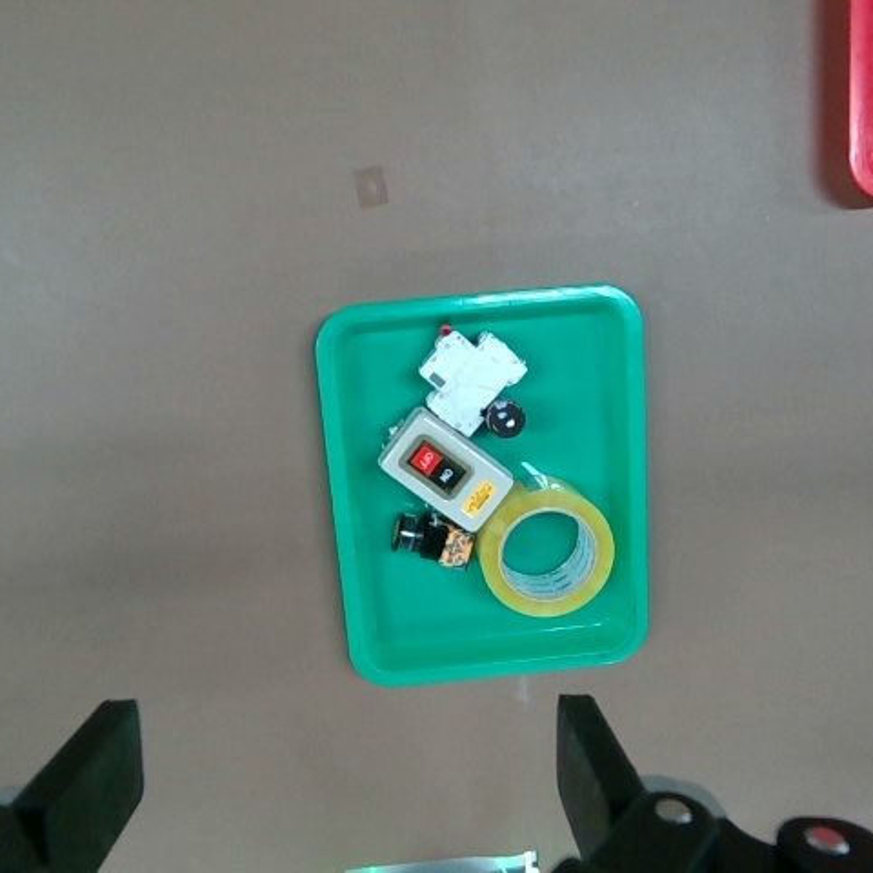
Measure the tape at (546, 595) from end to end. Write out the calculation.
Real size: about 11.0 cm
Opposite edges: (505, 605), (587, 500)
Apparent size = sqrt((587 - 505)^2 + (605 - 500)^2) = 133 px
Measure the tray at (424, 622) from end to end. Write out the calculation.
Real size: about 33.1 cm
Opposite edges: (475, 294), (507, 673)
Apparent size = sqrt((507 - 475)^2 + (673 - 294)^2) = 380 px
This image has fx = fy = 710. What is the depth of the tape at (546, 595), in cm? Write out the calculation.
Depth = focal length * real size / apparent size = 710 * 11.0 / 133 = 58.7 cm
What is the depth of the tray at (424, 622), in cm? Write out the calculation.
Depth = focal length * real size / apparent size = 710 * 33.1 / 380 = 61.8 cm
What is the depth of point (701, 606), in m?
0.647
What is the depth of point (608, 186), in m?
0.567
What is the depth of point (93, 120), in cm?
54.4
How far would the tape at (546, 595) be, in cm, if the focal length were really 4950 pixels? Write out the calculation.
Depth = focal length * real size / apparent size = 4950 * 11.0 / 133 = 409.4 cm
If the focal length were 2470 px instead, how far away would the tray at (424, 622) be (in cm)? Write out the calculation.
Depth = focal length * real size / apparent size = 2470 * 33.1 / 380 = 215.2 cm
